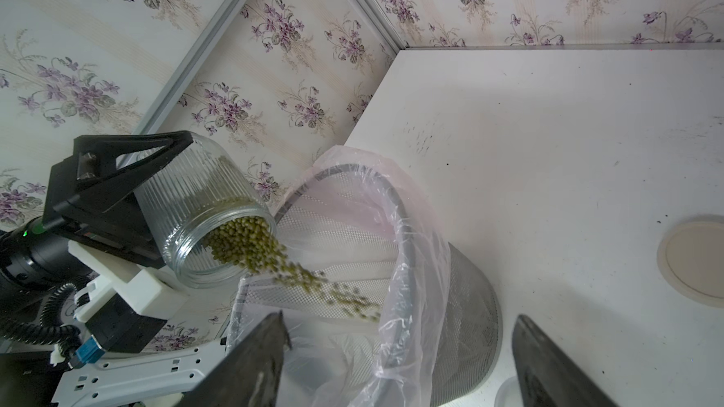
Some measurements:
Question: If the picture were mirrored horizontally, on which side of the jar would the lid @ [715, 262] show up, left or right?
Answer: Left.

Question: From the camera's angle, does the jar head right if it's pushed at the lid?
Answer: Yes.

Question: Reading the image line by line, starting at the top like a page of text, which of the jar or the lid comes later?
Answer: The lid.

